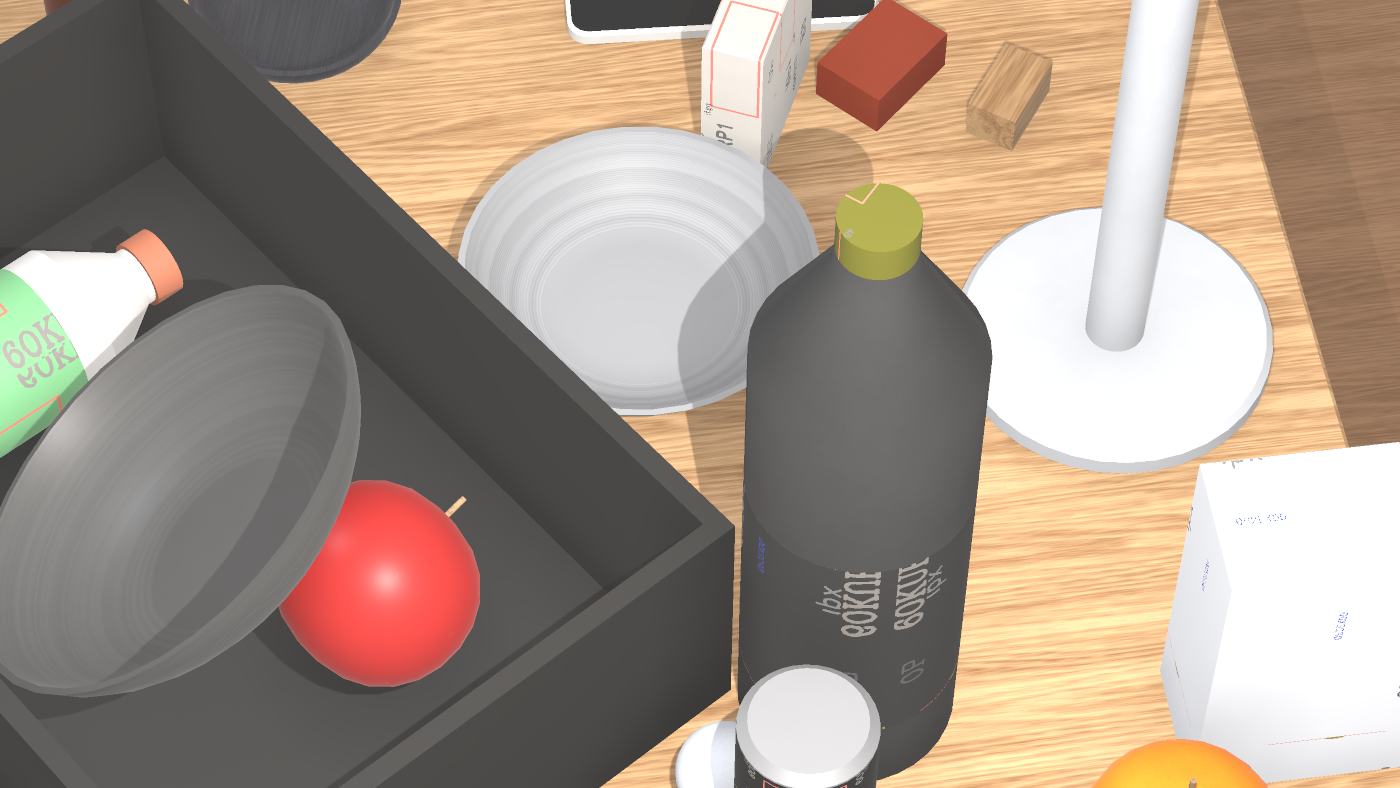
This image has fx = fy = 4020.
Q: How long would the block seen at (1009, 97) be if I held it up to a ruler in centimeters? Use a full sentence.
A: The span of the block seen at (1009, 97) along its longest direction is 4 centimeters.
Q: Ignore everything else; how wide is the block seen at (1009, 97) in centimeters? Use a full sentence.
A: A grasp on the block seen at (1009, 97) requires a jaw opening of about 3 centimeters.
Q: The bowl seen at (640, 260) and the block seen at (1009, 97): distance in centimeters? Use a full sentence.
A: The straight-line distance between the bowl seen at (640, 260) and the block seen at (1009, 97) is 18 centimeters.
